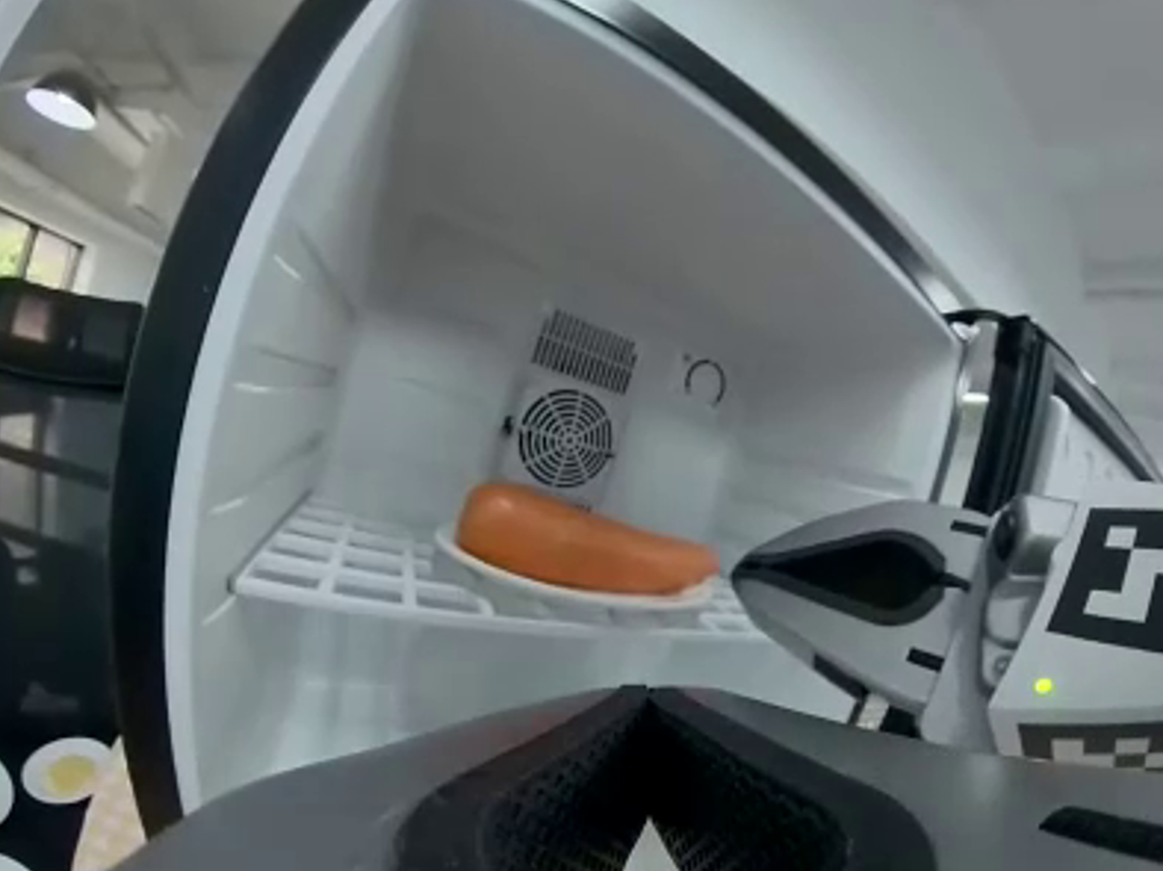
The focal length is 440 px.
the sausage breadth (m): 0.037
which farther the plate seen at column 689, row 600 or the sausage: plate
